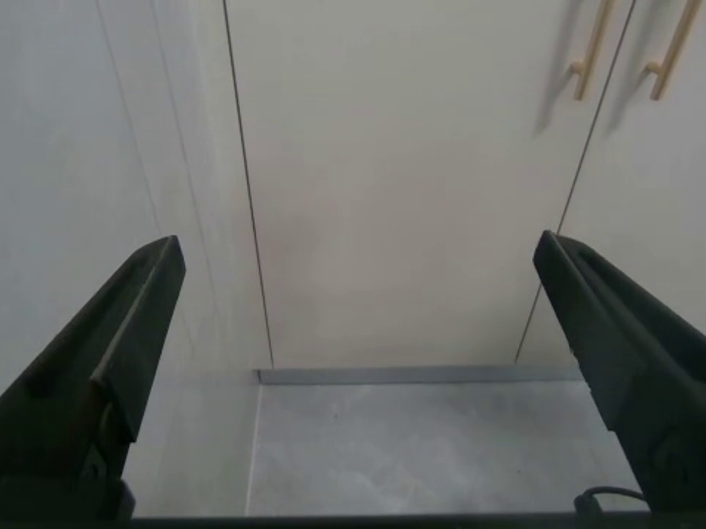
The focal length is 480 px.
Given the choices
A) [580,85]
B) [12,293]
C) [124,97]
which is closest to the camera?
[12,293]

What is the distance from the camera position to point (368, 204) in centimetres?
57.8

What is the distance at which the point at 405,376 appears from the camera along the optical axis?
85.4 centimetres

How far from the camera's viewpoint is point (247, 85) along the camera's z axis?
477 millimetres

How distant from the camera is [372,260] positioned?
2.068 feet

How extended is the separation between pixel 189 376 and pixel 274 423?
39.8 centimetres

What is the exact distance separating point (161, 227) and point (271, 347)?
15.50 inches

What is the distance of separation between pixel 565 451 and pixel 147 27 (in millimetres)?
802

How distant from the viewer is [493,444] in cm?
78.0

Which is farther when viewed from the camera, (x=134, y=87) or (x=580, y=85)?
(x=580, y=85)

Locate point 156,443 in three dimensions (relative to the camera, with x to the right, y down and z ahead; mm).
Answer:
(-147, 134, 347)

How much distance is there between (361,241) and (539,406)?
463 millimetres

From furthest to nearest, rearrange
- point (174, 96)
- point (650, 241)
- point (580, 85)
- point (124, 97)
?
point (650, 241), point (580, 85), point (174, 96), point (124, 97)

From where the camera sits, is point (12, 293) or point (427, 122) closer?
point (12, 293)

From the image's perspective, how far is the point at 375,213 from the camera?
58.6 centimetres

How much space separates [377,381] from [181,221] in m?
0.55

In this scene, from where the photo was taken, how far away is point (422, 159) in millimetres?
550

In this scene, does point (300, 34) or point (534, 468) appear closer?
point (300, 34)

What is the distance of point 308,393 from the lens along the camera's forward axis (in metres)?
0.83

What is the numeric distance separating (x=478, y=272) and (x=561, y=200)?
137mm

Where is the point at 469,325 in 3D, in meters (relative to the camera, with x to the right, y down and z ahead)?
(0.172, 0.091, 0.722)

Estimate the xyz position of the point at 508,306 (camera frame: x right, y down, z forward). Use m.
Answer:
(0.223, 0.061, 0.704)

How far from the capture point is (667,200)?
61.3 centimetres
